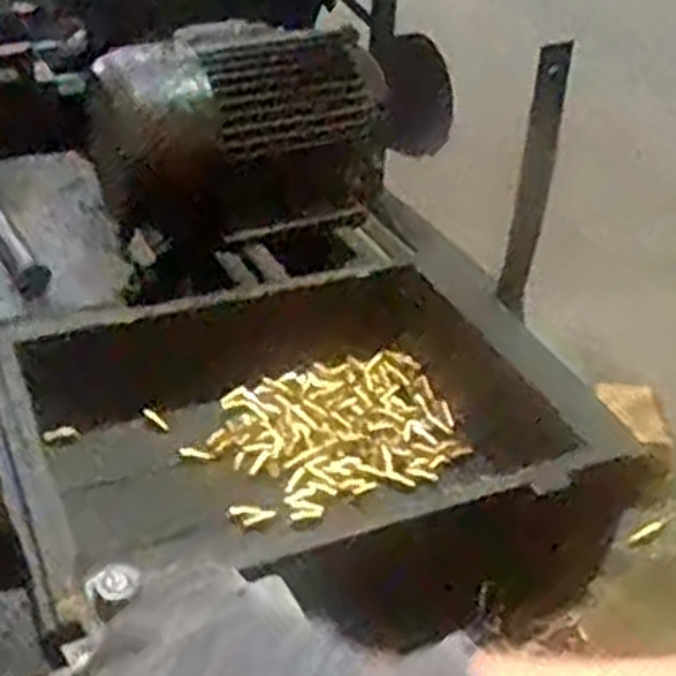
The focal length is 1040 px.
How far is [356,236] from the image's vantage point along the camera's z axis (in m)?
1.016

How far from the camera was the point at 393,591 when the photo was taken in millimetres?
784

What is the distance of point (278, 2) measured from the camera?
1.330 metres

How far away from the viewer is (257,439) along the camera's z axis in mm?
869

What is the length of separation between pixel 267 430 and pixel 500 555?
0.728 ft

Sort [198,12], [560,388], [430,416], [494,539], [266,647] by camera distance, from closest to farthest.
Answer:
[266,647] < [494,539] < [430,416] < [560,388] < [198,12]

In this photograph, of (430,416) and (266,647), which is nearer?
(266,647)

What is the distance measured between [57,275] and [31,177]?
179 mm

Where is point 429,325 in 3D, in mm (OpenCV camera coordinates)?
(81, -11, 930)

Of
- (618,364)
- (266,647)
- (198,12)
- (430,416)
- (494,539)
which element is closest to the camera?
(266,647)

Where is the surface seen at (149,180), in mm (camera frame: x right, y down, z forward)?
(-177, -148, 970)

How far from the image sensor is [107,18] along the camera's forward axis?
129.5 centimetres

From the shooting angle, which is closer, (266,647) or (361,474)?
(266,647)

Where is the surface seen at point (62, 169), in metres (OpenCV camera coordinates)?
(-0.283, -0.173, 1.056)

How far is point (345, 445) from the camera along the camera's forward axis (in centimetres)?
86.4

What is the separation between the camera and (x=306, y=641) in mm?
343

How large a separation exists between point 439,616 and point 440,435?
0.165 m

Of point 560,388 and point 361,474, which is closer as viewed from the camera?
point 361,474

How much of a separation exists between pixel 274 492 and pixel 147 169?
333mm

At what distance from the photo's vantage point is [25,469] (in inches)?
27.55

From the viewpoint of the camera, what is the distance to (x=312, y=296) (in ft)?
3.081

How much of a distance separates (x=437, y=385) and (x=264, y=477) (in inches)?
7.70

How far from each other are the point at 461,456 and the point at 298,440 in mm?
136
